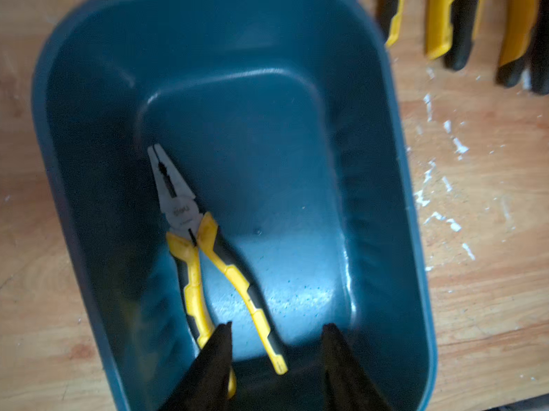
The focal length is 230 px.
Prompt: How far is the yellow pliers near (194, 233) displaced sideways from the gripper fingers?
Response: My estimate is 2.0 inches left.

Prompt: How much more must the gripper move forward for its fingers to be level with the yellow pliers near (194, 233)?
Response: Estimated 2.6 inches.

